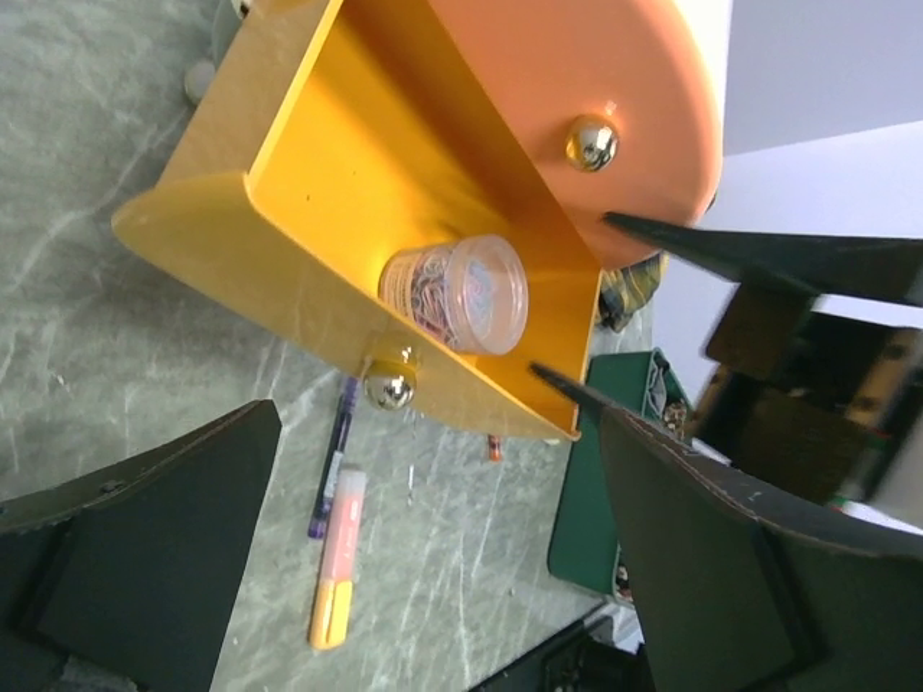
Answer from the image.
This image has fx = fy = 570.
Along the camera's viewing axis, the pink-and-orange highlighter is 15 inches out.
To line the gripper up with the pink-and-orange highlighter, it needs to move 3 inches to the left.
